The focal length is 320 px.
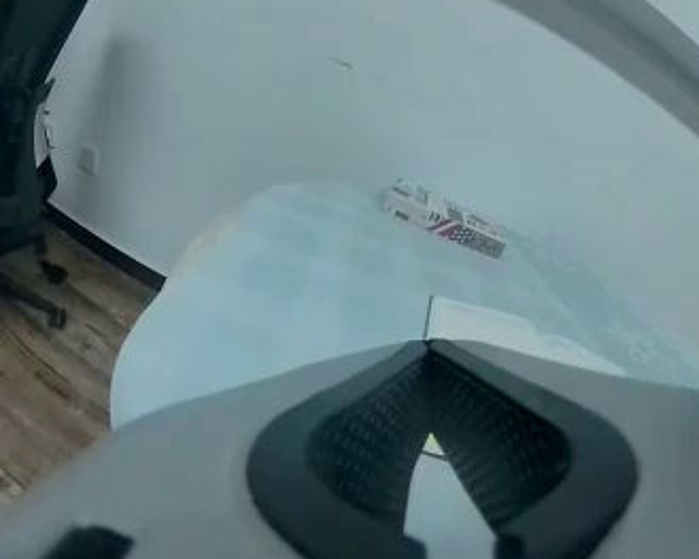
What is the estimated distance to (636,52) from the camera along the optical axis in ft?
1.80

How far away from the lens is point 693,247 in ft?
2.67

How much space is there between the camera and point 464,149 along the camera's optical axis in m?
0.79

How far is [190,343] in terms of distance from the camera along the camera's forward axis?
22.2cm

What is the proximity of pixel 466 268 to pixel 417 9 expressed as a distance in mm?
698

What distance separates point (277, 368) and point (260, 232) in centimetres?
18.6

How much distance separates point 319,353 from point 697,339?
1797 mm

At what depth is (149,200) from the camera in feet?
3.37

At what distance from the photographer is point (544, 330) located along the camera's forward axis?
0.40 meters

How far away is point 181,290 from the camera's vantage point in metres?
0.26

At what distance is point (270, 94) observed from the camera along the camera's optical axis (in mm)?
800

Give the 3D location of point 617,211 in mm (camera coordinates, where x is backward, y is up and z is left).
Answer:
(-799, 174, -857)

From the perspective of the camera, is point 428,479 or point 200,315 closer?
point 428,479

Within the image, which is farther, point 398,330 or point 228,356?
point 398,330

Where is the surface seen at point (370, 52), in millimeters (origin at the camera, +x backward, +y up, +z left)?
(-704, 593, -36)

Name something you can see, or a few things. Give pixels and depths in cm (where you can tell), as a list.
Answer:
- black office chair [24,54]
- small printed packet [447,217]: 57.6 cm

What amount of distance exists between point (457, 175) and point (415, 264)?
511 mm

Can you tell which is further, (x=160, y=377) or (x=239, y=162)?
(x=239, y=162)
